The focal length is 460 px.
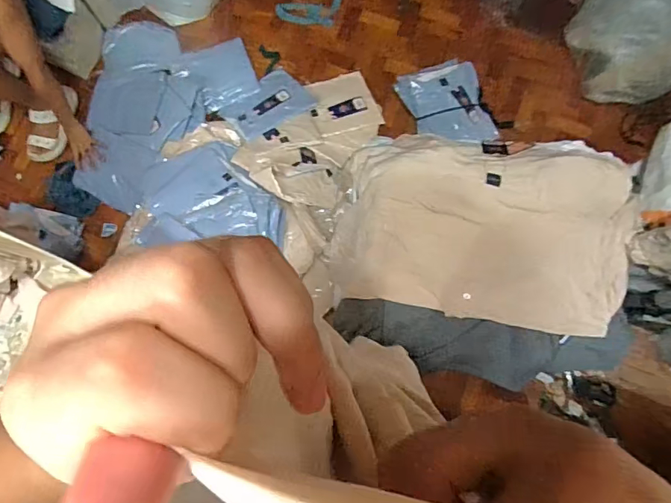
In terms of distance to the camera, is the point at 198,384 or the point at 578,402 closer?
the point at 198,384

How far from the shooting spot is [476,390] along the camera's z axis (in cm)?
135.0

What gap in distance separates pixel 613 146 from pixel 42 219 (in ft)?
5.63

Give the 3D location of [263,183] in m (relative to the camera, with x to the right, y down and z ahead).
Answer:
(-0.201, -0.185, 1.242)

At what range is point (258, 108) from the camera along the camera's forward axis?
1362 mm

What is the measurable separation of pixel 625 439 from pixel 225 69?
155.8cm

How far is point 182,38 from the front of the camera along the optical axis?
1.39m

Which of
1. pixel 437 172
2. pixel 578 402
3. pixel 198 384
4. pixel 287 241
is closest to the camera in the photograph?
pixel 198 384

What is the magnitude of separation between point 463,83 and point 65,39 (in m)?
1.16

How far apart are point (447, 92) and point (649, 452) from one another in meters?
1.10

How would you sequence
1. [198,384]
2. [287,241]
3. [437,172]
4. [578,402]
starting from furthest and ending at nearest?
1. [578,402]
2. [287,241]
3. [437,172]
4. [198,384]

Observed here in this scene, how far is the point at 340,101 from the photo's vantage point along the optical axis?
4.589 ft

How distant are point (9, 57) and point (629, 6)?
1601mm

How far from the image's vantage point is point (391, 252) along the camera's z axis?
2.694 feet

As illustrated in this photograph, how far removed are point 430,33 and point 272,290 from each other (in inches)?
63.02

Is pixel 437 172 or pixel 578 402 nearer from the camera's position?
pixel 437 172

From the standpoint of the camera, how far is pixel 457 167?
830 millimetres

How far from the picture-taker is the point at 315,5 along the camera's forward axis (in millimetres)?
1495

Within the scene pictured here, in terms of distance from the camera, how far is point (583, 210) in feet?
2.75

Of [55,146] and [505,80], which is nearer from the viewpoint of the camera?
[55,146]

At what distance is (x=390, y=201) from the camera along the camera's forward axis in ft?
2.67

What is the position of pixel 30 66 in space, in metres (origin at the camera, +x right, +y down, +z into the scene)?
(-0.755, -0.459, 1.049)

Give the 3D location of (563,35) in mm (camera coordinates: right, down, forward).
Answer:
(656, -635, 1465)
